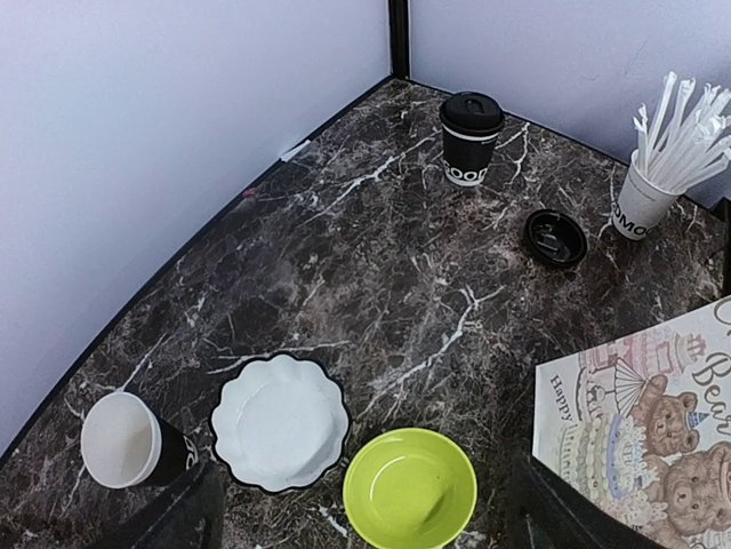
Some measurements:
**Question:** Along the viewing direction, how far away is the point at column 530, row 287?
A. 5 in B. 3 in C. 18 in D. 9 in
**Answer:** C.

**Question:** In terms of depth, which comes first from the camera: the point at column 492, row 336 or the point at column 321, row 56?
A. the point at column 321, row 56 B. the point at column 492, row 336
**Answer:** B.

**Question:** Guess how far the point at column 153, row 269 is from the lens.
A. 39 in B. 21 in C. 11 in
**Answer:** B.

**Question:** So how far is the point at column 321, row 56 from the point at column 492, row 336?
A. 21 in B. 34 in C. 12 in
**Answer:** A.

